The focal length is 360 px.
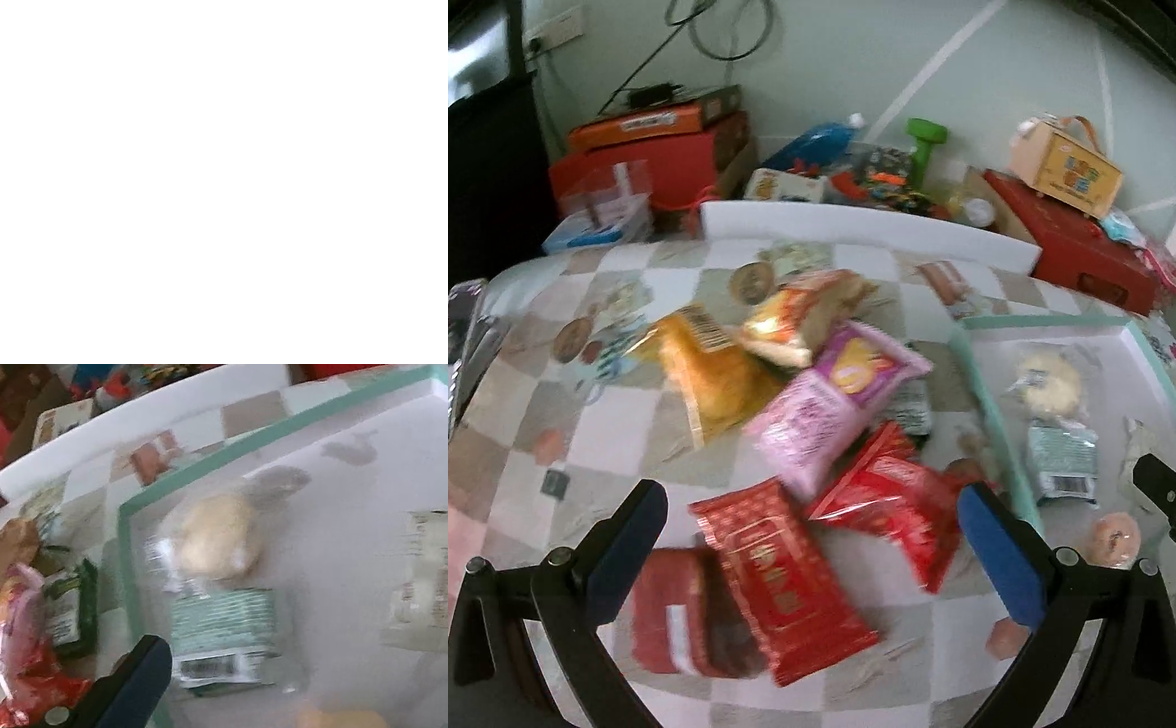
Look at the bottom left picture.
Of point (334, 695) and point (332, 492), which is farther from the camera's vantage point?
point (332, 492)

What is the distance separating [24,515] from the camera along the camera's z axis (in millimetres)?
373

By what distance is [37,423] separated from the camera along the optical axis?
0.50 m

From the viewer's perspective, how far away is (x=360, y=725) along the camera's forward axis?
0.14 meters

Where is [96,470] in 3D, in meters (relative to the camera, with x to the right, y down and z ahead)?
(-0.137, -0.075, 0.362)

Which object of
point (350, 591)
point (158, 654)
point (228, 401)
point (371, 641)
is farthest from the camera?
point (228, 401)

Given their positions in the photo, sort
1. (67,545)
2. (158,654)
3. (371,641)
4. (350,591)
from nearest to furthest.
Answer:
(158,654)
(371,641)
(350,591)
(67,545)

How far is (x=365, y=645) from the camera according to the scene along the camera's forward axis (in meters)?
0.18

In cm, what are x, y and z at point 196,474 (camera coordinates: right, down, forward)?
(-2.3, -5.4, 27.6)

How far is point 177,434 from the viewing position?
0.35 meters

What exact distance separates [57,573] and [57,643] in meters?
0.06

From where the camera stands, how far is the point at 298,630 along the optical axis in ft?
0.65

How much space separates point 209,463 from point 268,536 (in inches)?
3.00

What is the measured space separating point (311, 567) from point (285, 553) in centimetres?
2.0

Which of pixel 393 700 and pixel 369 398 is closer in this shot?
pixel 393 700

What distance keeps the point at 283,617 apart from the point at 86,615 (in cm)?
14.9

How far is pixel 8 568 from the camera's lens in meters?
0.26

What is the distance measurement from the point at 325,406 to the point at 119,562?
0.632 feet

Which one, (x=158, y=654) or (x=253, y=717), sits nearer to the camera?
(x=158, y=654)

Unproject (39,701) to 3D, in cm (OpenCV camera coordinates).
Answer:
(-11.5, 8.9, 18.2)

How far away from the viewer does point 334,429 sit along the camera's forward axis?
0.897 ft

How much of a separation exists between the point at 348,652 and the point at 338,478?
12.9 centimetres

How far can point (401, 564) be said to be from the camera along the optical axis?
7.66 inches
